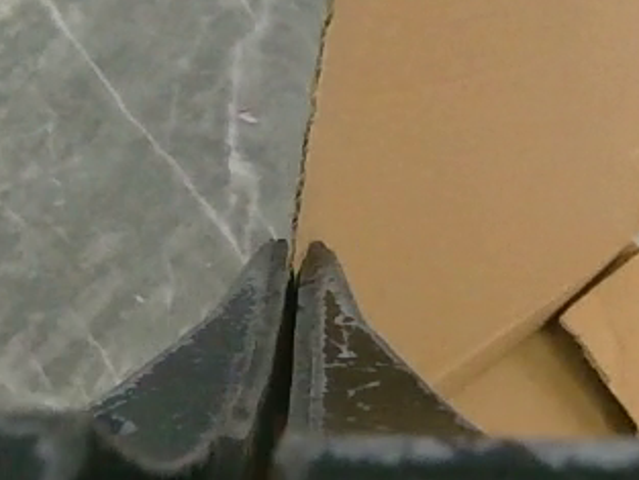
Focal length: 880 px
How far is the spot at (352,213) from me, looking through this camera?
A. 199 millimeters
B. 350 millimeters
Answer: A
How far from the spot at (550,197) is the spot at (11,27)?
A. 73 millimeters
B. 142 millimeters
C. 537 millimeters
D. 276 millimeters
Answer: D
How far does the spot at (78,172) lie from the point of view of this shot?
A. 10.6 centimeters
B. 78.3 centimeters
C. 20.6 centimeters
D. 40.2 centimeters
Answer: D
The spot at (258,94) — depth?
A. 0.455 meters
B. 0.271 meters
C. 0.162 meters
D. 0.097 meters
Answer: A
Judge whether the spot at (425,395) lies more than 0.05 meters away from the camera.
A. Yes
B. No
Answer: A
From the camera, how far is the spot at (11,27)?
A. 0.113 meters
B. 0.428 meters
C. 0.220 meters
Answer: B
